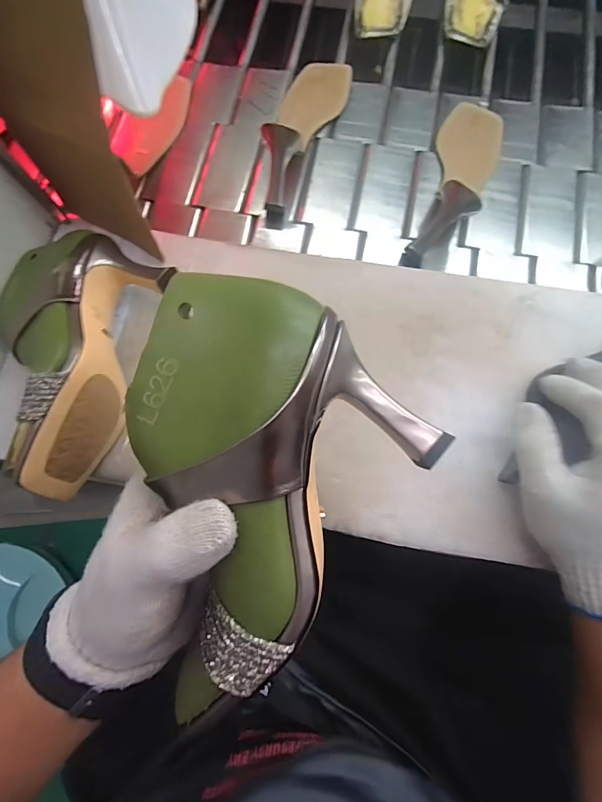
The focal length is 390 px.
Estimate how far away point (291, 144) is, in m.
0.410
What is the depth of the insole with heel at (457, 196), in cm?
42.4
